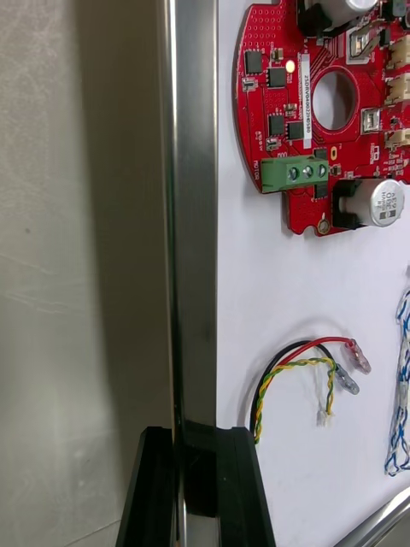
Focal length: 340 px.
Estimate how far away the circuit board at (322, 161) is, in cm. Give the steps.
True span ≈ 6.9 cm
Edge pixels: (322, 36), (322, 235)
Span in the image = 235 - 36 = 199 px
Distance from the camera = focal length * true span / span in the image = 340 * 6.9 / 199 = 11.8 cm
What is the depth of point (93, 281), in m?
0.100
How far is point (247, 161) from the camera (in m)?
0.114
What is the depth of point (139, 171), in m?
0.099
